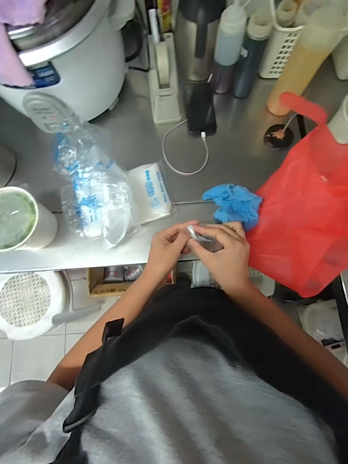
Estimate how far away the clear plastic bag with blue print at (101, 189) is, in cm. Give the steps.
Edges: (71, 112), (108, 249)
True size ≈ 33.2 cm
Size in the image = √((108 − 71)² + (249 − 112)²) = 142 px
Focal length ≈ 220 px
Distance = focal length × true size / size in the image = 220 × 33.2 / 142 = 51.4 cm
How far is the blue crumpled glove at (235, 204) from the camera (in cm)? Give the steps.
Edges: (202, 196), (258, 216)
True size ≈ 14.1 cm
Size in the image = √((258 − 202)² + (216 − 196)²) = 59 px
Distance = focal length × true size / size in the image = 220 × 14.1 / 59 = 52.6 cm
